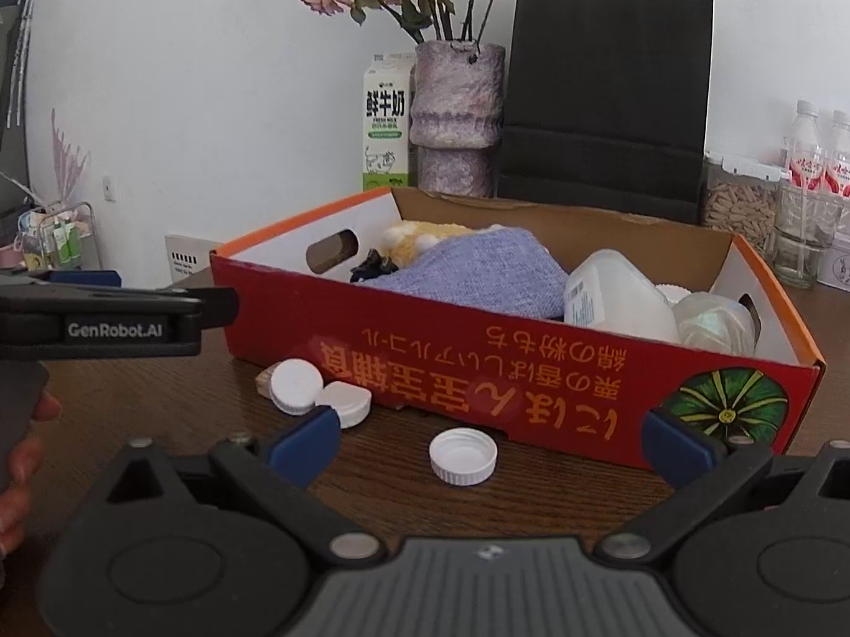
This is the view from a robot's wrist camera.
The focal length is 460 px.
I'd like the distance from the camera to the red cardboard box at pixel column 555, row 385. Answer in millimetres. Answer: about 195 mm
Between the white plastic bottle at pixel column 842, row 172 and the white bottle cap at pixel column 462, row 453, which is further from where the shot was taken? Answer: the white plastic bottle
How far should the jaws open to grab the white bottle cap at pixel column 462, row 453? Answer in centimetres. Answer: about 3.0 cm
